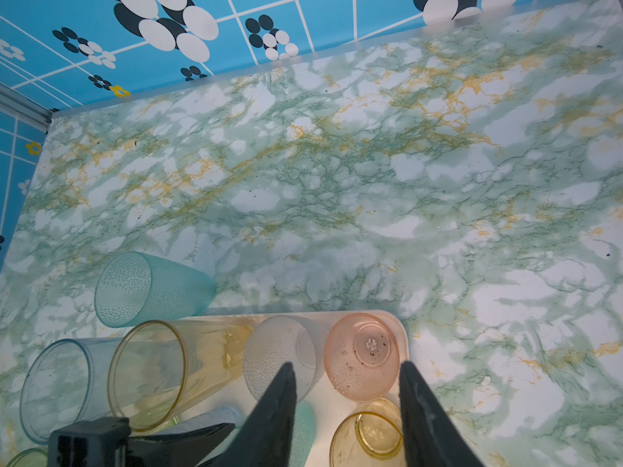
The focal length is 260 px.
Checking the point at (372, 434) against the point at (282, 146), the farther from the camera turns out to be the point at (282, 146).
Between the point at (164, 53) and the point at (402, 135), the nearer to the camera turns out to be the point at (402, 135).
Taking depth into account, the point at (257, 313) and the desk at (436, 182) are 304 mm apart.
